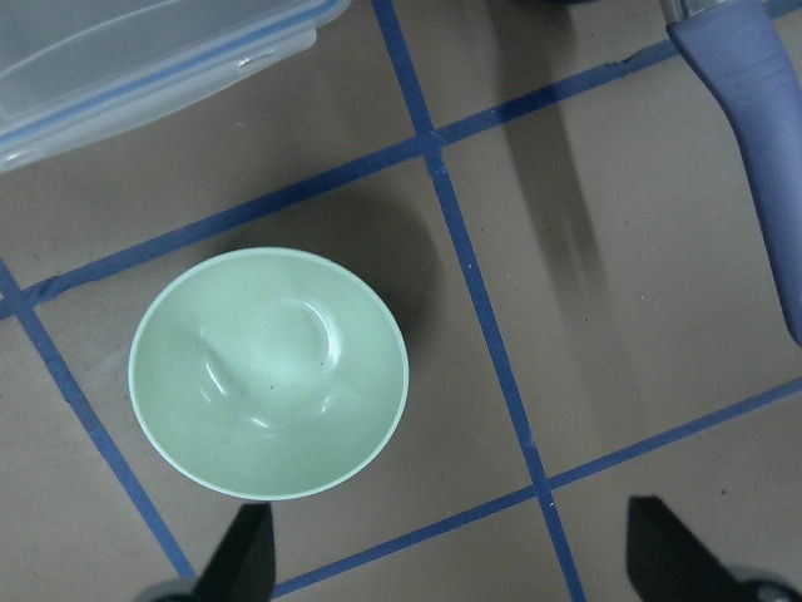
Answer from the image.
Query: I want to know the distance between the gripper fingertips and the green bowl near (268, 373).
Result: Close to 200 mm.
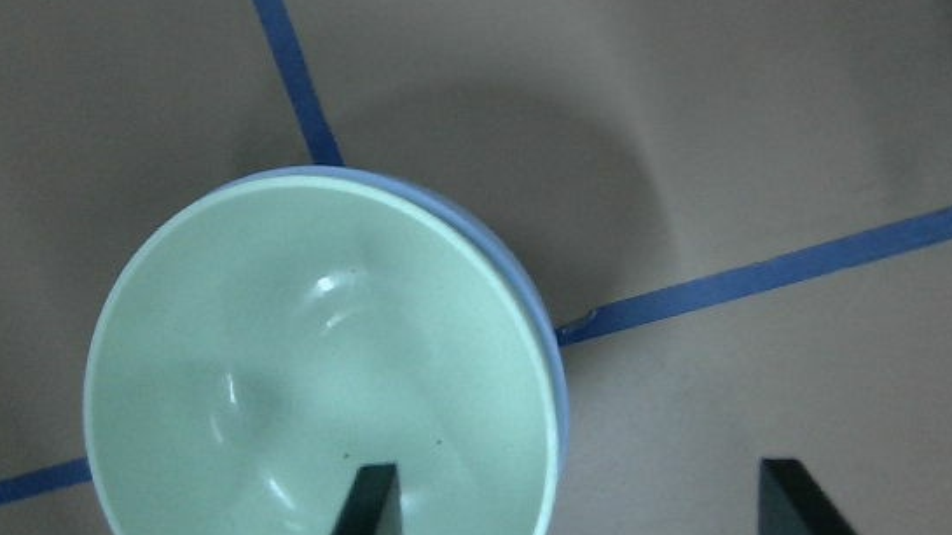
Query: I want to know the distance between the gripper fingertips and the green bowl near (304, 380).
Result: Close to 146 mm.
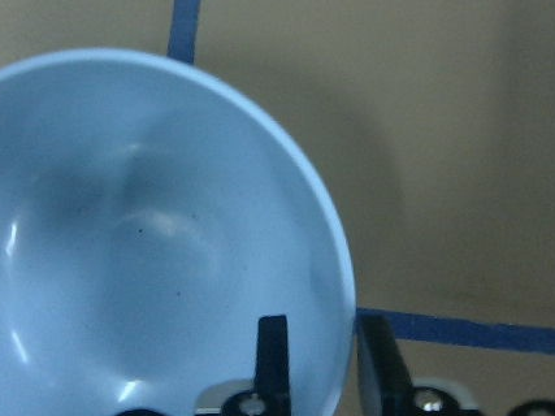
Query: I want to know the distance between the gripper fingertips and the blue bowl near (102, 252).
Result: Close to 84 mm.
